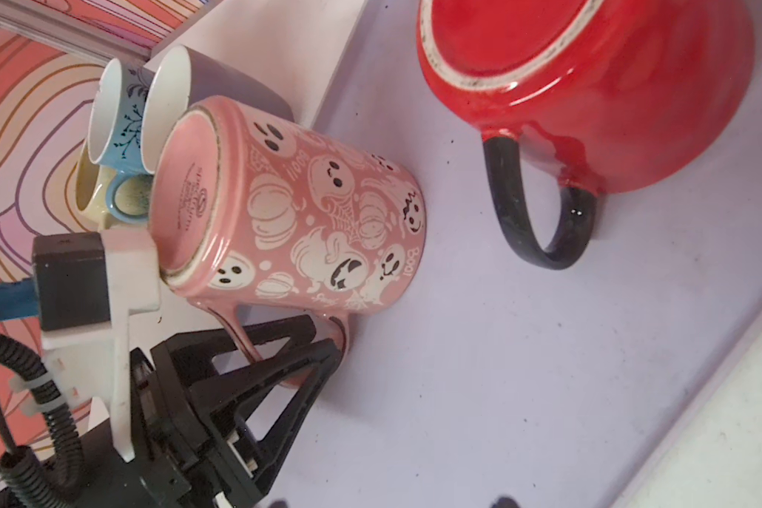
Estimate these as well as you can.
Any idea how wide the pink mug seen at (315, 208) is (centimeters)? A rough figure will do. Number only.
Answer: 13
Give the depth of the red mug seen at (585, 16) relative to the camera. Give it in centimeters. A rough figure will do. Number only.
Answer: 13
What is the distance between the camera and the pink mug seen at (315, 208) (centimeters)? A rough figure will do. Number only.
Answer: 23
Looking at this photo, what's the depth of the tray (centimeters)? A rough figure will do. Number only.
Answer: 21
